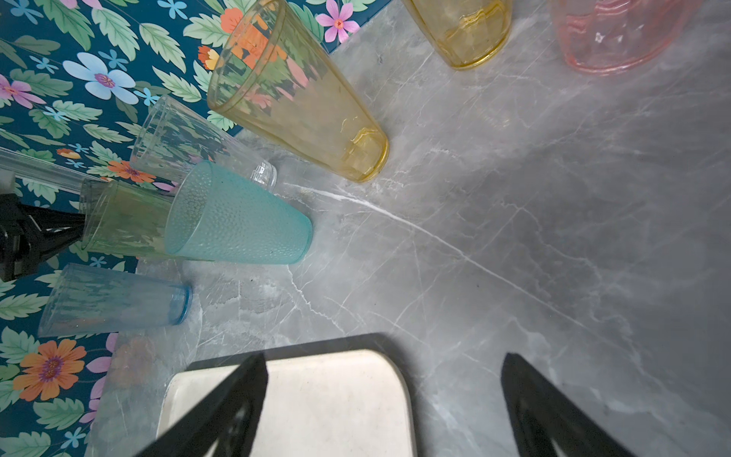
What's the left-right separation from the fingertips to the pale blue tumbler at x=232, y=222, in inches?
4.8 to the left
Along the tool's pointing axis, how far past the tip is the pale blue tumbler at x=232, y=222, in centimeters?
12.9
